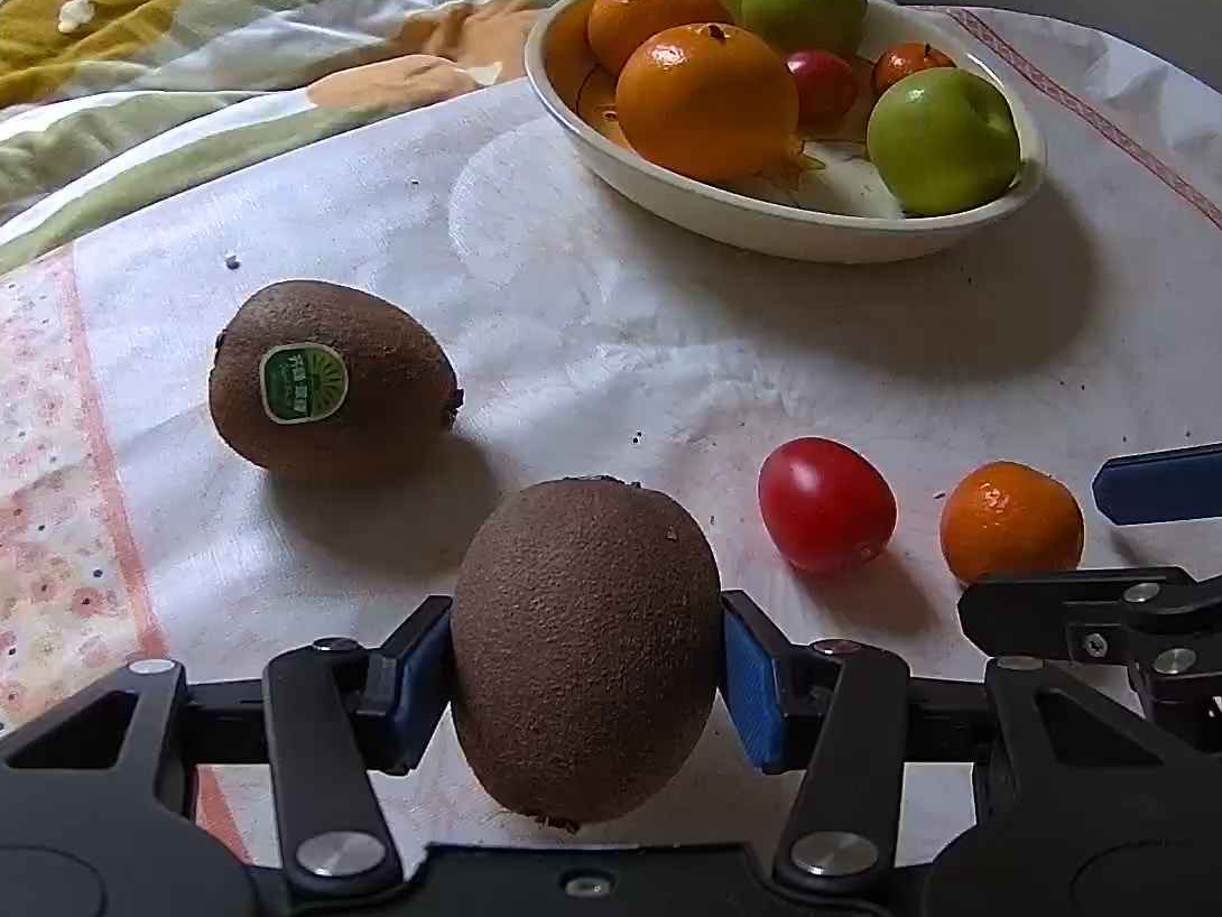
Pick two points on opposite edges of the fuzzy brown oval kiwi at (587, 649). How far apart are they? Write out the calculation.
True size ≈ 5.8 cm
Edge pixels: (583, 479), (592, 823)
Apparent size = sqrt((592 - 583)^2 + (823 - 479)^2) = 344 px
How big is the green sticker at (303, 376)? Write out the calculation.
True size ≈ 1.8 cm
Edge pixels: (300, 343), (308, 422)
Apparent size = sqrt((308 - 300)^2 + (422 - 343)^2) = 79 px
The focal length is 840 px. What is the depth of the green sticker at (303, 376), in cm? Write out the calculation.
Distance from the camera = focal length * true size / apparent size = 840 * 1.8 / 79 = 19.1 cm
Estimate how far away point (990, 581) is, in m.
0.16
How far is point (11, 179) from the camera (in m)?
0.57
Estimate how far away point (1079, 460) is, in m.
0.22
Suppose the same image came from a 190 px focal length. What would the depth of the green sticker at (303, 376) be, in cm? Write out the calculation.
Distance from the camera = focal length * true size / apparent size = 190 * 1.8 / 79 = 4.3 cm
